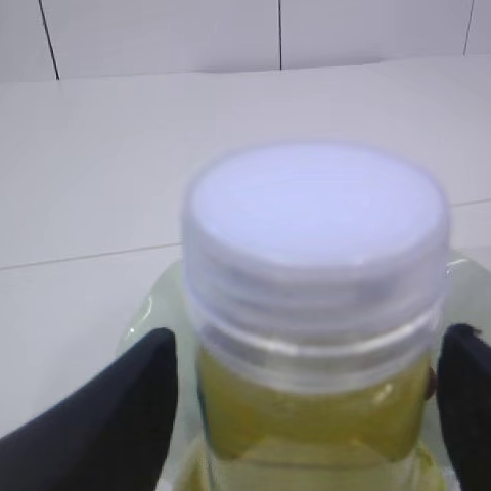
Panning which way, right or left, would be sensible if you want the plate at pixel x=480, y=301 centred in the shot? right
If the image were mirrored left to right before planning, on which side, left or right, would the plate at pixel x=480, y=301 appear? left
